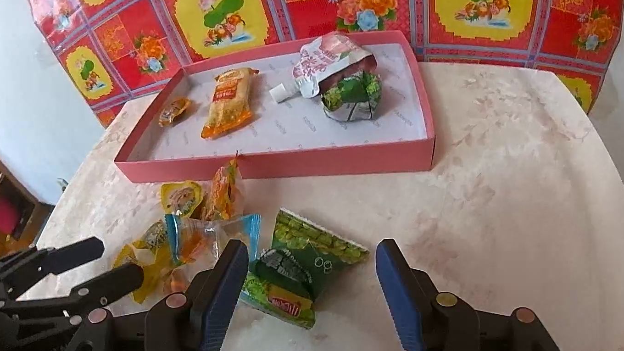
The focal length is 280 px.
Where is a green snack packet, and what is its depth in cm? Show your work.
Position in the image: (354, 99)
Edges: (322, 99), (380, 93)
Apparent size = √((380 − 322)² + (99 − 93)²) = 58 px
Physical size ≈ 4.5 cm
Distance from the camera = focal length × physical size / apparent size = 280 × 4.5 / 58 = 21.7 cm
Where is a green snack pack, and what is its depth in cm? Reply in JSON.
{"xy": [283, 283], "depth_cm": 12.6}
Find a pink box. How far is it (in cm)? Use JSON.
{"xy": [291, 138], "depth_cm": 23.3}
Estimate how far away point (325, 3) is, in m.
0.254
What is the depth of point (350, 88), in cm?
20.2
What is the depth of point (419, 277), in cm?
8.6
